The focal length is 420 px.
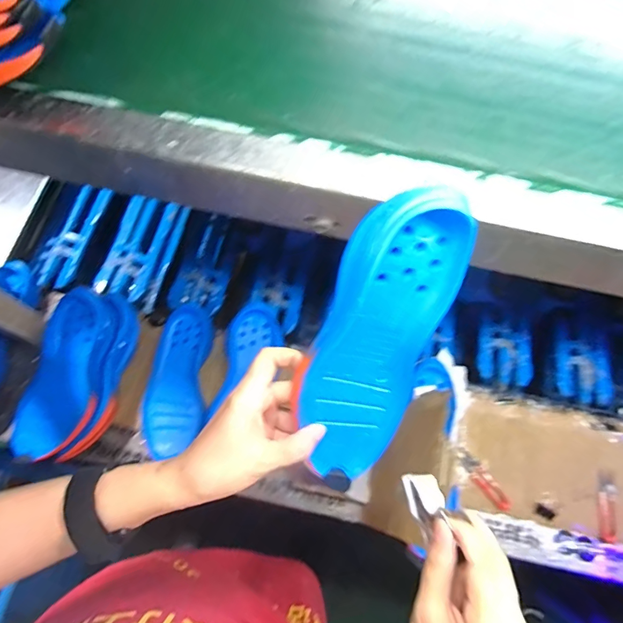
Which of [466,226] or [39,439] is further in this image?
[39,439]

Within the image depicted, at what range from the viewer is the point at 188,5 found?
41.7 centimetres

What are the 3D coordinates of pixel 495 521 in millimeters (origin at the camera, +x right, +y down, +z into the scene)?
(270, 309, 611)

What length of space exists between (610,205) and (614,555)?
53.5cm

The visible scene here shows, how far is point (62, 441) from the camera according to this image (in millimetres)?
570

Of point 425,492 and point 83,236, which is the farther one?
point 83,236

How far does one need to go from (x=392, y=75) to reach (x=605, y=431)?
0.62 metres

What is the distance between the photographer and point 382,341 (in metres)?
0.31

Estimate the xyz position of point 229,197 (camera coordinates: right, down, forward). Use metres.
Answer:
(-0.077, -0.107, 0.389)

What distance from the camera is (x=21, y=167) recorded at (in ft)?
1.40

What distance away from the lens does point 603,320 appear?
2.443ft

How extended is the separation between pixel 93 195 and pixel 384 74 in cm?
66.3

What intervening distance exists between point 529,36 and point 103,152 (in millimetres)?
445

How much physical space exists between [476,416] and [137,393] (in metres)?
0.54

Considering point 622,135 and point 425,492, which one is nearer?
point 425,492

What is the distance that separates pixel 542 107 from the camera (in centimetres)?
39.8

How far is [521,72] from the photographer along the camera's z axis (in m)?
0.41

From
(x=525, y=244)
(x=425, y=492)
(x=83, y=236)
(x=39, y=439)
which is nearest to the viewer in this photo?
(x=425, y=492)

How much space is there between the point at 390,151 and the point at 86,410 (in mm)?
520

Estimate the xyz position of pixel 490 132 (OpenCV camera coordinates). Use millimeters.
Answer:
(164, -164, 381)

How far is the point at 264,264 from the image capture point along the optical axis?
2.540 feet

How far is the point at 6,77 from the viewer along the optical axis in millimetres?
339

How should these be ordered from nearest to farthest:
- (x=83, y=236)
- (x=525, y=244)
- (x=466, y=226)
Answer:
(x=466, y=226) → (x=525, y=244) → (x=83, y=236)
